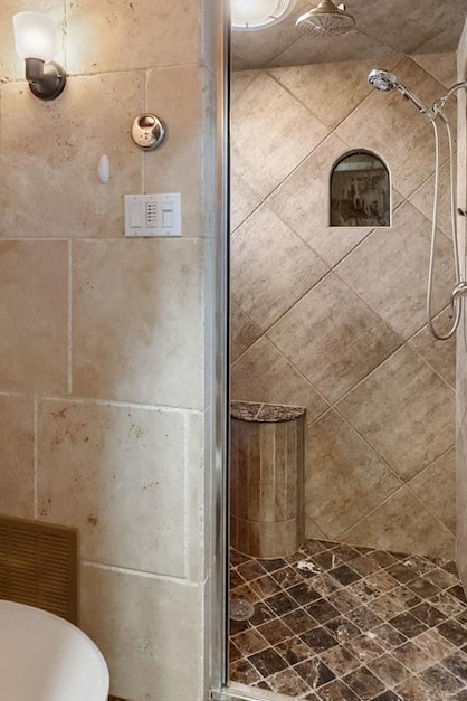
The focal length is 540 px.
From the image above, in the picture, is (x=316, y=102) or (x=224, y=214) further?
(x=316, y=102)

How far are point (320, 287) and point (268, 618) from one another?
1408 millimetres

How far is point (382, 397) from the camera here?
2604mm

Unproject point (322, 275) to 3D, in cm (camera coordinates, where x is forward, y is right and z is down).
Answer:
(261, 42, -37)

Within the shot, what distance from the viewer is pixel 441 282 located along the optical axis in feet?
8.12

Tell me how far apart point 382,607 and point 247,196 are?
1.86 m

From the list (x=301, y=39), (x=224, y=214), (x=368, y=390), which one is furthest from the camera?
(x=368, y=390)

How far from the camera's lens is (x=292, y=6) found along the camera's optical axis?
1.93m

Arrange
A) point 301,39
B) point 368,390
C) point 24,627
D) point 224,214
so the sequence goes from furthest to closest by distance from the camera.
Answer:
point 368,390 → point 301,39 → point 224,214 → point 24,627

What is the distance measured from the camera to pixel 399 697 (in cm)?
174

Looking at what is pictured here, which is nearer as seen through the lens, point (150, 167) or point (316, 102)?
point (150, 167)

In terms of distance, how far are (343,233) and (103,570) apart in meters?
1.77

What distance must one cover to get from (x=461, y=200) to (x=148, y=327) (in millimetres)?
1550

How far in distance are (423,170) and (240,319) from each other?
110 centimetres

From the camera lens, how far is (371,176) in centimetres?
250

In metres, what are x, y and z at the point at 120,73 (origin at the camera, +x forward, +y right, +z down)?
(1.38, -0.31, -0.76)

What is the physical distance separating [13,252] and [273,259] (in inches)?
55.4

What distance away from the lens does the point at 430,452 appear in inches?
102

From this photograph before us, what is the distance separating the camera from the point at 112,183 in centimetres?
143

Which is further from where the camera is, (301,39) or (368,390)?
(368,390)

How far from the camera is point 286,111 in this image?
8.28ft

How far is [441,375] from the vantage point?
2.53 meters

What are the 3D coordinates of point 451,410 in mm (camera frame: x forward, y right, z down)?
(2543, 978, 258)
